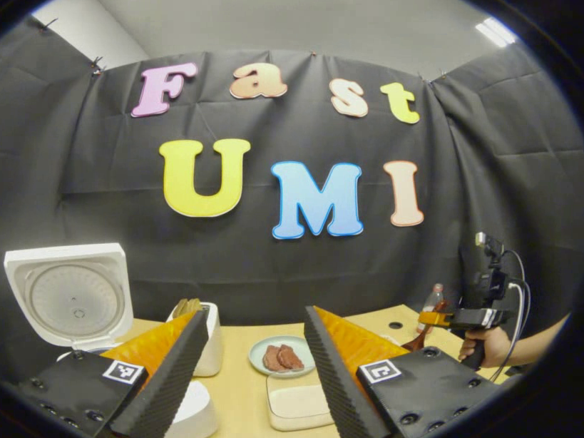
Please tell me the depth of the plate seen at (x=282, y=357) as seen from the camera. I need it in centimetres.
Approximately 56.3cm.

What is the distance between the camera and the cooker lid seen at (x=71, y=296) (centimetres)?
Around 24.6cm.

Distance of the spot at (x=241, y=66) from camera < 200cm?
Yes.

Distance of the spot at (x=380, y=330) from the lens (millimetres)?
The depth is 724mm.

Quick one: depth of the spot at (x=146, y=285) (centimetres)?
Around 73.6cm.

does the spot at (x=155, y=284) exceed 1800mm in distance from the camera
No.

